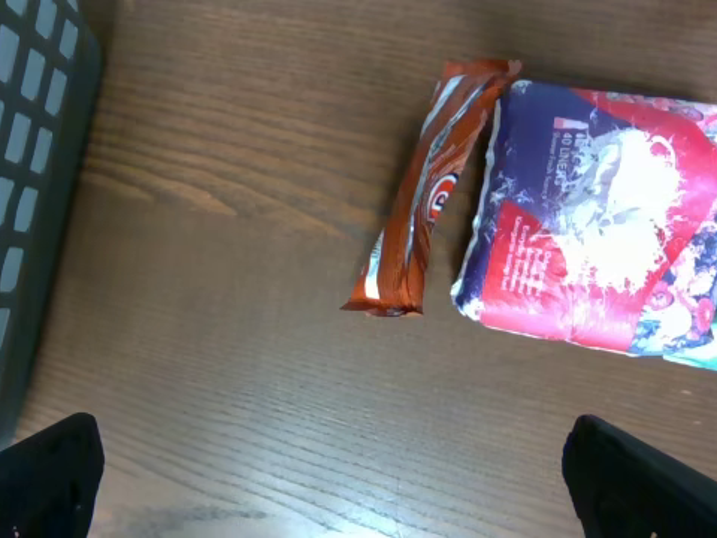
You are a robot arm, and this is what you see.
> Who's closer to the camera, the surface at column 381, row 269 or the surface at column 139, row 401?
The surface at column 381, row 269.
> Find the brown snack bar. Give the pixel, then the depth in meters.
column 430, row 189, 0.291 m
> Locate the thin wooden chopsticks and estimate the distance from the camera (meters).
Thin wooden chopsticks not visible.
